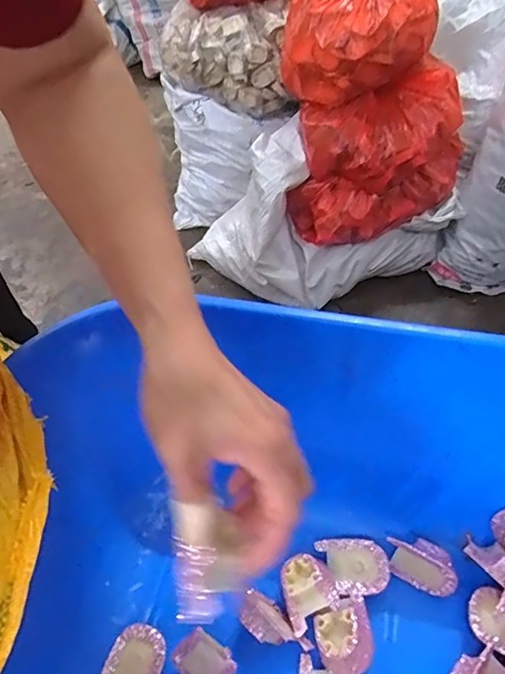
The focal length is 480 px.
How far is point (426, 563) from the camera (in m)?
0.356
